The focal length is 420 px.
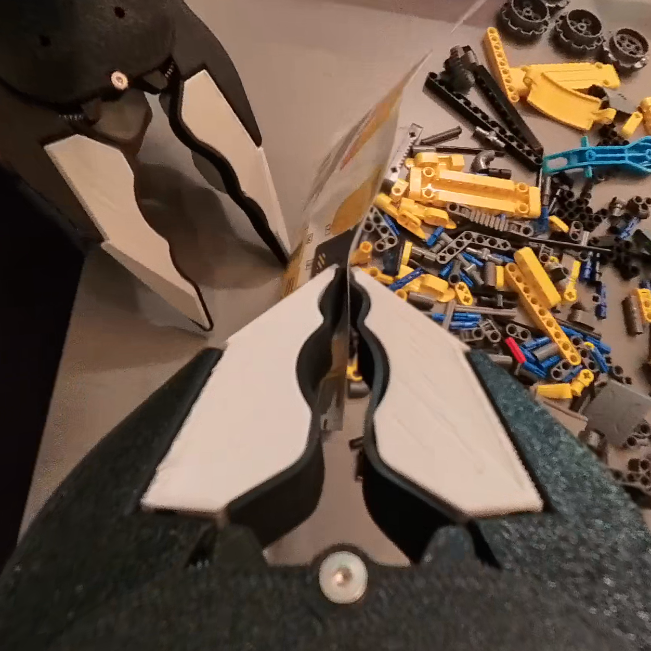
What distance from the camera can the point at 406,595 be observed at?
0.051 meters

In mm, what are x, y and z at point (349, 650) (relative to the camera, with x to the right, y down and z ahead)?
(3, 35, 47)

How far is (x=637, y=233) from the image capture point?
0.268 metres

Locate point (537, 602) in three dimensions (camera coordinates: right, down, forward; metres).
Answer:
(0.025, 0.033, 0.049)

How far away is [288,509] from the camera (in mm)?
71

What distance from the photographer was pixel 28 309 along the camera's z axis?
239mm

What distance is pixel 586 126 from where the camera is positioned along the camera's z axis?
11.38 inches

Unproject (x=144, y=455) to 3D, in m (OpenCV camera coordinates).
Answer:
(-0.030, 0.022, 0.074)

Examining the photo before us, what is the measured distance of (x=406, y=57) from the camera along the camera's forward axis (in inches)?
11.92

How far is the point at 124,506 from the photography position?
67 millimetres

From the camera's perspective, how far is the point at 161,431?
7.9cm

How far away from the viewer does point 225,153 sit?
0.204 m

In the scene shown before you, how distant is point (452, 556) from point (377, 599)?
1.3cm
